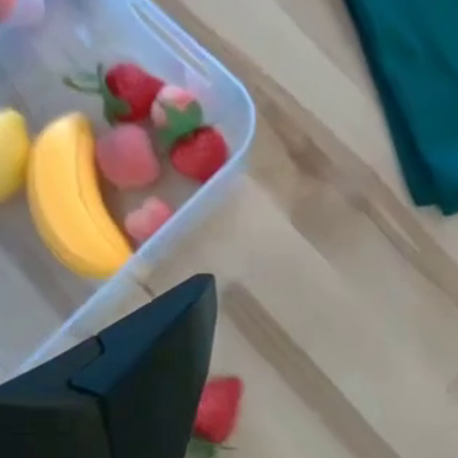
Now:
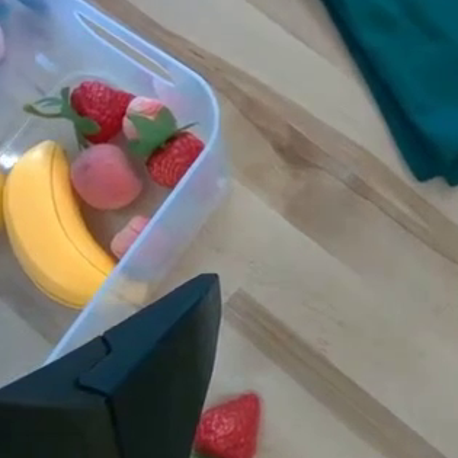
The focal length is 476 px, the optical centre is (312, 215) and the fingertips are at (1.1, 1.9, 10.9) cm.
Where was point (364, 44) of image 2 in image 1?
[386, 71]
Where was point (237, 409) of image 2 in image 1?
[220, 391]
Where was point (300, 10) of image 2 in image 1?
[331, 29]
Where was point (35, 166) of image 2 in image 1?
[64, 137]
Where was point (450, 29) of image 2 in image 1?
out of view
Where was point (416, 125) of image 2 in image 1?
[422, 154]
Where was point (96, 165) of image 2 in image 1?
[122, 145]
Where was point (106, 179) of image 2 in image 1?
[130, 160]
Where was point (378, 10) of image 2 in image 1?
[403, 43]
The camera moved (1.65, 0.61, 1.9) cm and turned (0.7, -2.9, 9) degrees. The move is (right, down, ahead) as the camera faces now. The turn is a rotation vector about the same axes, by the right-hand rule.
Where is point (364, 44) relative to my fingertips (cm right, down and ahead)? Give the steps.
Match in image 1: (386, 71)
Lens distortion: small
With the camera's turn undone = (386, 71) rotated by (-0.7, 2.9, -9) degrees = (387, 64)
Shift in x = 387 - 364 = 23 px
Pixels from centre = 387 - 312 = 75 px
Depth = (focal length * move right - pixels from centre * move ahead) / shift = (476 * 1.65 - 75 * 1.9) / 23 = (785.4 - 142.5) / 23 = 642.9 / 23 = 28.0 cm
Right of the camera = (x - centre x) * depth / focal length = (364 - 312) * 28.0 / 476 = 3.1 cm
Down from the camera = (y - centre y) * depth / focal length = (44 - 215) * 28.0 / 476 = -10.1 cm
Offset = (right, down, depth) - fingertips = (3.1, -10.1, 28.0) - (1.1, 1.9, 10.9) = (2.0, -12.0, 17.1) cm
Between the fingers? no
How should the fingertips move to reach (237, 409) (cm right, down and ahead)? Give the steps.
Match in image 1: (220, 391)
Lens distortion: small
With the camera's turn undone = (220, 391) rotated by (-0.7, 2.9, -9) degrees = (273, 407)
Shift in x = 273 - 237 = 36 px
Pixels from centre = 273 - 312 = -39 px
Depth = (focal length * move right - pixels from centre * move ahead) / shift = (476 * 1.65 - (-39) * 1.9) / 36 = (785.4 - (-74.1)) / 36 = 859.5 / 36 = 23.9 cm
Right of the camera = (x - centre x) * depth / focal length = (237 - 312) * 23.9 / 476 = -3.8 cm
Down from the camera = (y - centre y) * depth / focal length = (409 - 215) * 23.9 / 476 = 9.7 cm
Offset = (right, down, depth) - fingertips = (-3.8, 9.7, 23.9) - (1.1, 1.9, 10.9) = (-4.9, 7.8, 13.0) cm
Between the fingers? no
